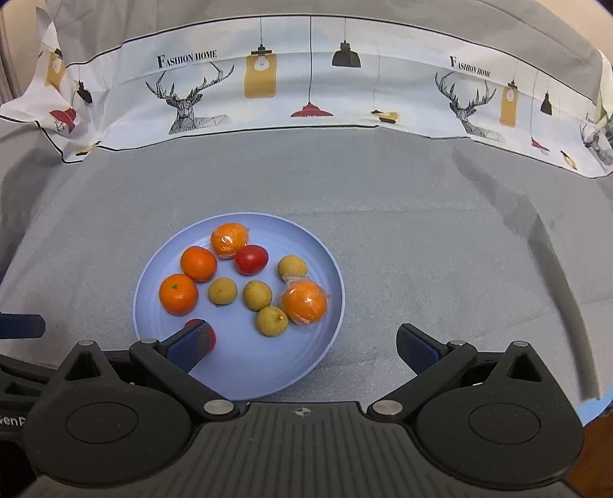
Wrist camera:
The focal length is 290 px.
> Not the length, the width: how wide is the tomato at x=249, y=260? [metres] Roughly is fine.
It's about 0.03 m across.
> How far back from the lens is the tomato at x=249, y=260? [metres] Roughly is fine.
Roughly 0.28 m.
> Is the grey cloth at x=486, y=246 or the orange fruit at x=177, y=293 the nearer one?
Pretty sure it's the orange fruit.
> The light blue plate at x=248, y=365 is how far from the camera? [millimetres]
The depth is 232 mm.
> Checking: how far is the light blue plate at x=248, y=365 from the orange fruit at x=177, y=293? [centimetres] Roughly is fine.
Around 9 cm.
